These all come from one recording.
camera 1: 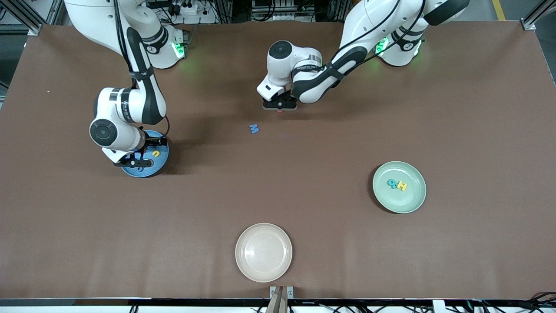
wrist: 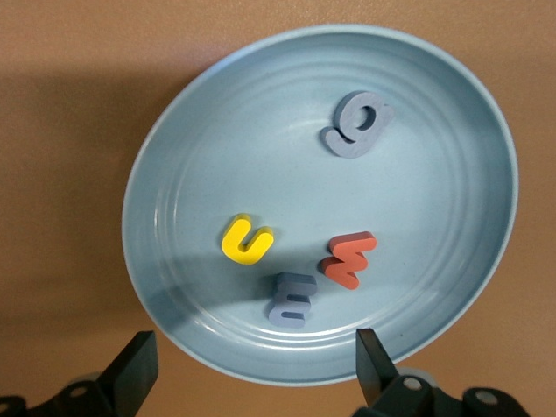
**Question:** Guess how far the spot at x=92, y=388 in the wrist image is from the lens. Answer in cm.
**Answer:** about 10.5 centimeters

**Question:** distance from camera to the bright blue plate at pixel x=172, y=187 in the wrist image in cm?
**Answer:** about 16.4 centimeters

